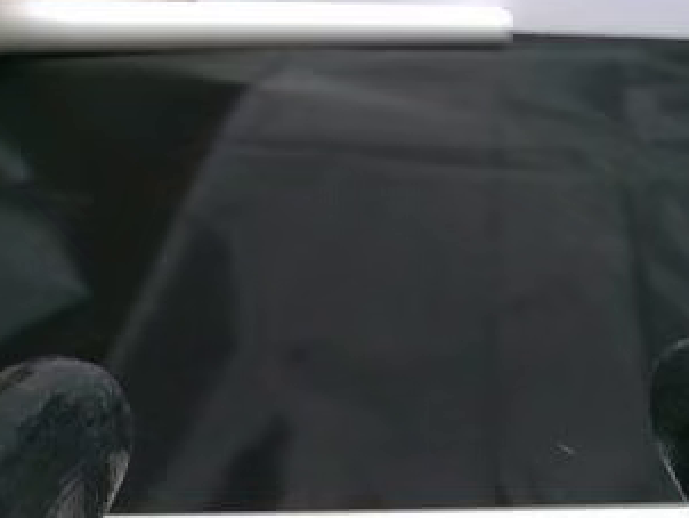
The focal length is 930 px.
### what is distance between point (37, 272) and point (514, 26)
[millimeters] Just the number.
416

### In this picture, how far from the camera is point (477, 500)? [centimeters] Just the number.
27.3

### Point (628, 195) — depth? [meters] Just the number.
0.459

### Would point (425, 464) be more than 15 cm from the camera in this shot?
yes

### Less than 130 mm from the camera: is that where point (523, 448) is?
no

